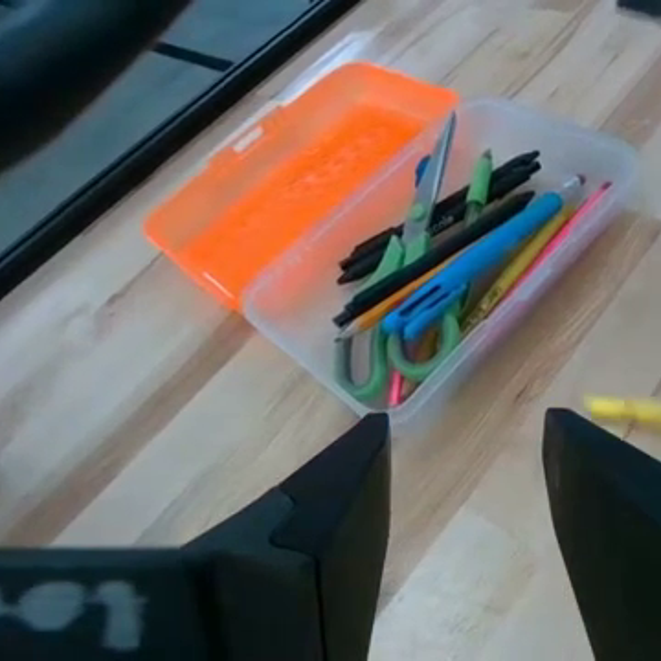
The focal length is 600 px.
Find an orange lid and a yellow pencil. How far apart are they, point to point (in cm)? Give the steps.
Orange lid: pixel (291, 171), depth ≈ 45.7 cm
Yellow pencil: pixel (507, 281), depth ≈ 33.1 cm
Offset across the image ≈ 17.6 cm
Depth offset = 45.7 − 33.1 = 12.6 cm
Straight-line distance = √(offset across the image² + depth offset²) = √(17.6² + 12.6²) = 21.6 cm
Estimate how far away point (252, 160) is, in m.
0.453
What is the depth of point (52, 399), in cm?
38.6
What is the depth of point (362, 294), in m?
0.310
